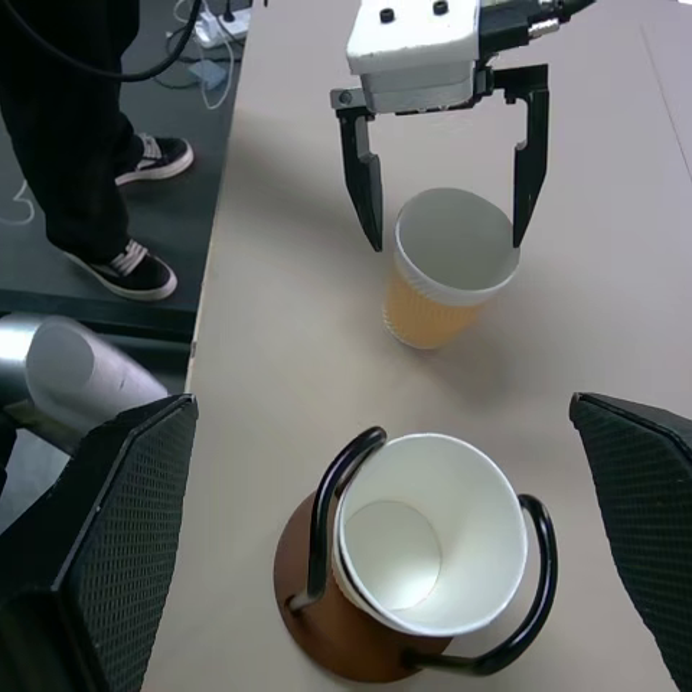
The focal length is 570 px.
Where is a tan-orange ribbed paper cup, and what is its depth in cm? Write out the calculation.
Location: (457, 255)
Endpoints: (442, 345), (464, 191)
Span in pixels = sqrt((464 - 442)^2 + (345 - 191)^2) = 156 px
Real span: about 9.6 cm
Depth = focal length * real span / span in pixels = 570 * 9.6 / 156 = 35.1 cm
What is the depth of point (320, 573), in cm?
20.1
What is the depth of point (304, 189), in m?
0.43
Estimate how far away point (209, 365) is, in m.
0.35
